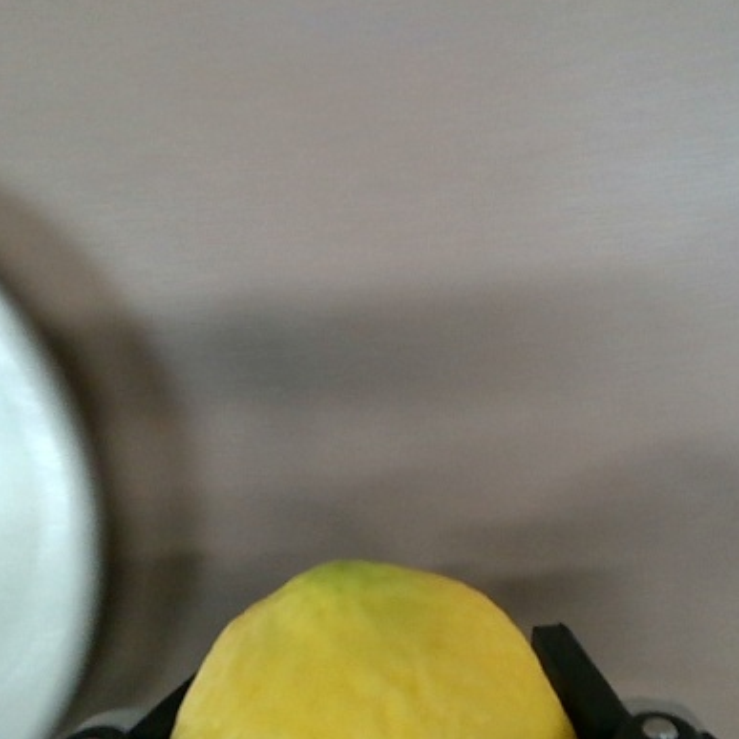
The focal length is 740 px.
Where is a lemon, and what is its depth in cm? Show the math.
Location: (371, 699)
Edge pixels: (186, 696), (554, 696)
Apparent size = 554 - 186 = 368 px
Real size ≈ 5.7 cm
Depth = focal length × real size / apparent size = 740 × 5.7 / 368 = 11.5 cm
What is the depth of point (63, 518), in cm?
20.2
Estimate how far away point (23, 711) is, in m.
0.21
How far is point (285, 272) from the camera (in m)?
0.19
